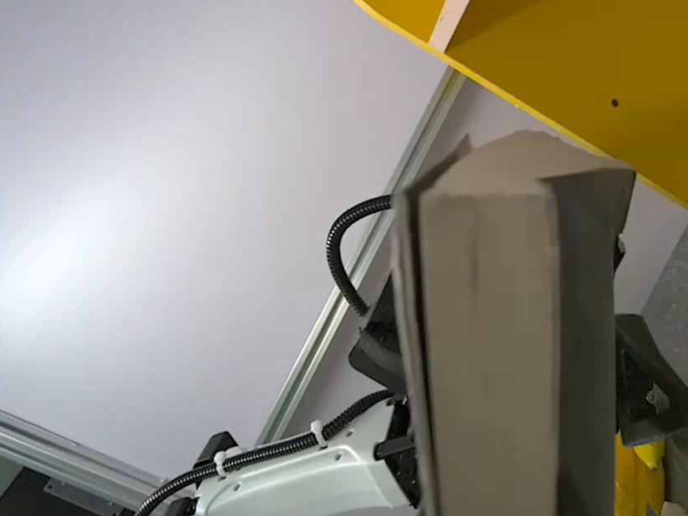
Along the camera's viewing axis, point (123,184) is 33.2 inches out.
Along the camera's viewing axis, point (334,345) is 33.3 inches out.
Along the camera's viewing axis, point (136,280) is 34.2 inches out.
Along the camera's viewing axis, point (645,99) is 14.5 inches out.
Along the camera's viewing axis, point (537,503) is 2.7 inches out.
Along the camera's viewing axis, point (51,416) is 36.5 inches out.
